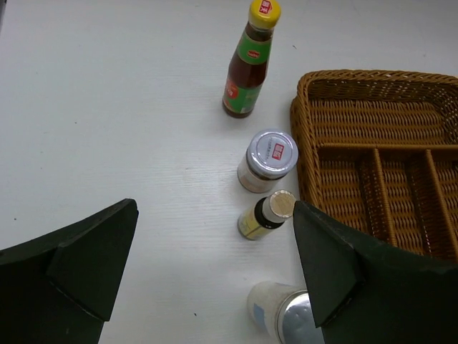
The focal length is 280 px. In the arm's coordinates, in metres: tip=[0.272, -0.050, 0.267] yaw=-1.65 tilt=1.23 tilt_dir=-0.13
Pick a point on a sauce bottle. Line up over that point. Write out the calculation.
Sauce bottle: pixel (248, 64)
Where the gripper would land: (195, 248)
Gap right in the image ≈ 0.052 m
Gap up in the image ≈ 0.208 m
Image right, in the arm's axes = (cos(yaw), sin(yaw)) = (cos(-1.65), sin(-1.65)) = (-0.079, -0.997)
Image up, in the arm's axes = (-sin(yaw), cos(yaw)) = (0.997, -0.079)
Move = gap right · image right + gap up · image up = 0.052 · (-0.079, -0.997) + 0.208 · (0.997, -0.079) = (0.203, -0.068) m
New position = tip + move = (0.272, -0.050) + (0.203, -0.068) = (0.475, -0.118) m
Length of the move = √(0.203² + (-0.068)²) = 0.214 m
Lined up before the move (within 0.02 m)? 0.214 ≥ 0.02, so no
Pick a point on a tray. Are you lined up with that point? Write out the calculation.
Tray: pixel (376, 132)
Where the gripper would land: (195, 248)
Gap right in the image ≈ 0.295 m
Gap up in the image ≈ 0.193 m
Image right, in the arm's axes = (cos(yaw), sin(yaw)) = (cos(-1.65), sin(-1.65)) = (-0.079, -0.997)
Image up, in the arm's axes = (-sin(yaw), cos(yaw)) = (0.997, -0.079)
Move = gap right · image right + gap up · image up = 0.295 · (-0.079, -0.997) + 0.193 · (0.997, -0.079) = (0.169, -0.309) m
New position = tip + move = (0.272, -0.050) + (0.169, -0.309) = (0.441, -0.359) m
Length of the move = √(0.169² + (-0.309)²) = 0.352 m
Lined up (within 0.02 m)? 0.352 ≥ 0.02, so no
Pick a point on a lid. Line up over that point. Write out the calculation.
Lid: pixel (273, 153)
Where the gripper would land: (195, 248)
Gap right in the image ≈ 0.086 m
Gap up in the image ≈ 0.105 m
Image right, in the arm's axes = (cos(yaw), sin(yaw)) = (cos(-1.65), sin(-1.65)) = (-0.079, -0.997)
Image up, in the arm's axes = (-sin(yaw), cos(yaw)) = (0.997, -0.079)
Move = gap right · image right + gap up · image up = 0.086 · (-0.079, -0.997) + 0.105 · (0.997, -0.079) = (0.098, -0.094) m
New position = tip + move = (0.272, -0.050) + (0.098, -0.094) = (0.370, -0.144) m
Length of the move = √(0.098² + (-0.094)²) = 0.136 m
Lined up before the move (within 0.02 m)? 0.136 ≥ 0.02, so no
